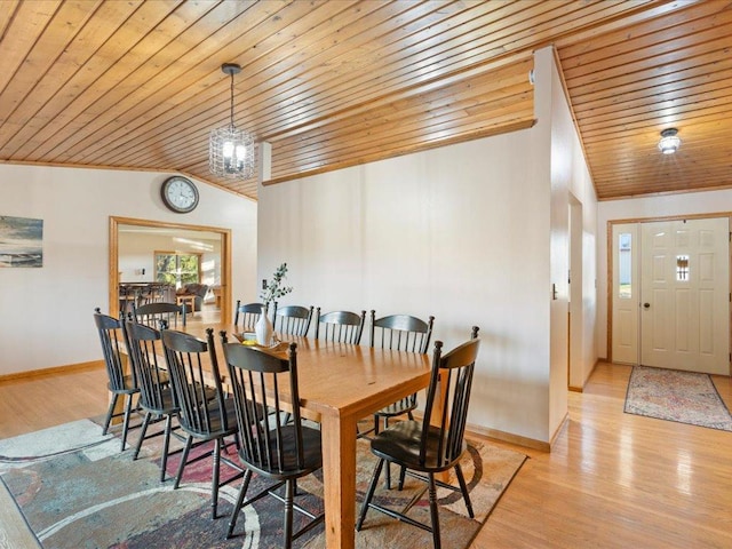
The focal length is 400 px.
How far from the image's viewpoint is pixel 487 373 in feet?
10.1

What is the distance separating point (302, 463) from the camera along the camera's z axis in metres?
1.72

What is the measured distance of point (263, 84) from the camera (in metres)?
3.19

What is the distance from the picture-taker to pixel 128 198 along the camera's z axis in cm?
554

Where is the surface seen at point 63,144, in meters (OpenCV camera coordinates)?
(-3.23, -1.39, 4.30)

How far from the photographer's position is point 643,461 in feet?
8.75

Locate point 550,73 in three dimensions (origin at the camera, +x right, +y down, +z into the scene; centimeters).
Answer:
(127, -138, 276)

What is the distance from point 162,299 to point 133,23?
5.99m

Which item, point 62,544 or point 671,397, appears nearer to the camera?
point 62,544

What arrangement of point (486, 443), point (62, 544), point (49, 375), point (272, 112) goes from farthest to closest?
point (49, 375) > point (272, 112) > point (486, 443) > point (62, 544)

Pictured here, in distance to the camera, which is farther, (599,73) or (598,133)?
(598,133)

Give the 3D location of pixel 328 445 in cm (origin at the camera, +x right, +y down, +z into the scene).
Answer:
(-15, 69, 162)

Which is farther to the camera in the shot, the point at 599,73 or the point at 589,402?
the point at 589,402

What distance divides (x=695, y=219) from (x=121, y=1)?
20.2ft

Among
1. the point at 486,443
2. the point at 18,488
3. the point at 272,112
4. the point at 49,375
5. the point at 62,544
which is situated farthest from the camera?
the point at 49,375

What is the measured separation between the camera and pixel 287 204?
4484 mm

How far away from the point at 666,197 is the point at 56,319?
25.7 feet

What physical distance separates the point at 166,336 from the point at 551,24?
286cm

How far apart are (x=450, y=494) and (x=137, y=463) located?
1981mm

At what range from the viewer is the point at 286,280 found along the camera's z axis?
447 cm

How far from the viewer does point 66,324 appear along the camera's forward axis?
16.6 ft

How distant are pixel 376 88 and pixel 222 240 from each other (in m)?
4.35

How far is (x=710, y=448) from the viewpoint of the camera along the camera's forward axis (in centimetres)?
285
